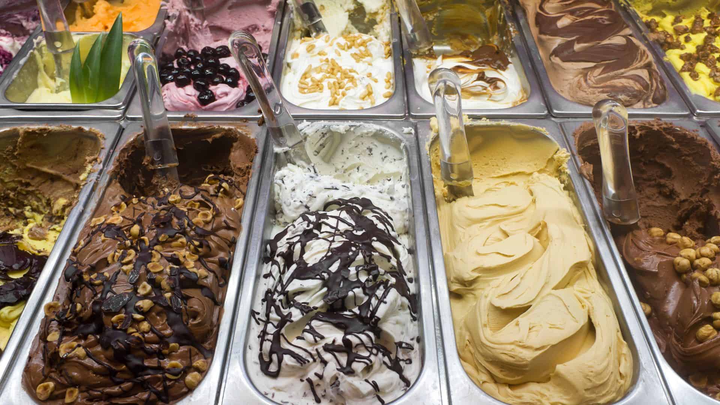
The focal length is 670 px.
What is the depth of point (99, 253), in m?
0.60
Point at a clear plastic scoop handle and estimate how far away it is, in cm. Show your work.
Pixel: (152, 106)
Endpoints: (137, 38), (175, 175)
Apparent size = √((175 − 137)² + (175 − 38)²) = 142 px
Actual size ≈ 14.4 cm
Distance = focal length × actual size / apparent size = 670 × 14.4 / 142 = 67.9 cm
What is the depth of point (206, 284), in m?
0.59
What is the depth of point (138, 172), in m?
0.77
